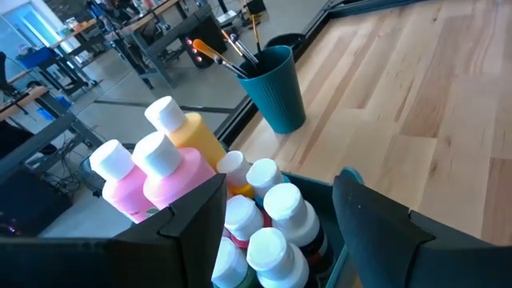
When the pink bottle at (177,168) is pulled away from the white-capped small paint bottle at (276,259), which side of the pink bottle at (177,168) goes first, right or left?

left

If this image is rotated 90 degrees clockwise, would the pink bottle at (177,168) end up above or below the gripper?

above

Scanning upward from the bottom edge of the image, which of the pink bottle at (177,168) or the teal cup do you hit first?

the pink bottle

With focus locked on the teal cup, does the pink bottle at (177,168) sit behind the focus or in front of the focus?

in front of the focus

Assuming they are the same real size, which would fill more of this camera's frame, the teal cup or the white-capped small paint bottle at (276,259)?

the white-capped small paint bottle

